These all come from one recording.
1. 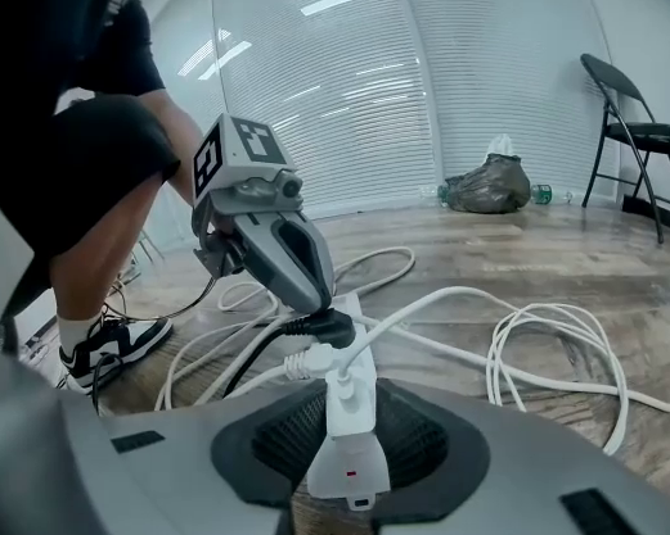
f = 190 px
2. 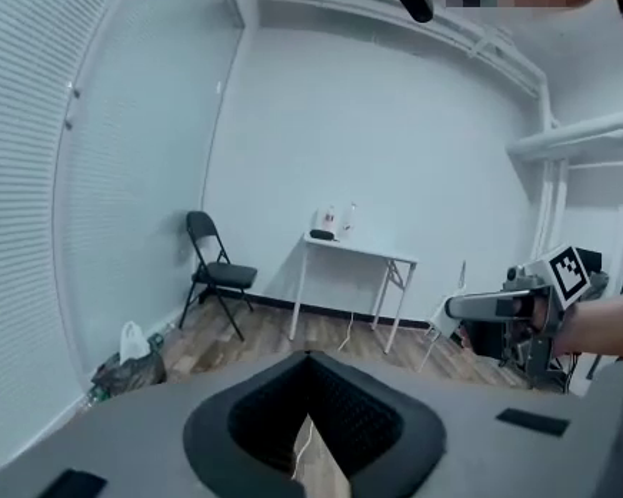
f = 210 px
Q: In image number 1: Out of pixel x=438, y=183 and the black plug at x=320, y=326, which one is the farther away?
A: Pixel x=438, y=183.
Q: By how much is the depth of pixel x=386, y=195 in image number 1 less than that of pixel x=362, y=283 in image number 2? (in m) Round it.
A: 1.00 m.
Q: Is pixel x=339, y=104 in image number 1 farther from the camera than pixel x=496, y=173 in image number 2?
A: No.
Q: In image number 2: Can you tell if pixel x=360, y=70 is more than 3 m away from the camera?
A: No.
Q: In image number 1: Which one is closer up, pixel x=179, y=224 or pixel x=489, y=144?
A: Pixel x=489, y=144.
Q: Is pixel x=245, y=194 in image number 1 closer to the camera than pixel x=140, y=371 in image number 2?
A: Yes.
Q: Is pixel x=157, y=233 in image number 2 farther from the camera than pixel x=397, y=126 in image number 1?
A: Yes.
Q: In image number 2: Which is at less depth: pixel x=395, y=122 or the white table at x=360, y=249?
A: The white table at x=360, y=249.
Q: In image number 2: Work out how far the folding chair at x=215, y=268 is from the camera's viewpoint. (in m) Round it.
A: 1.50 m.
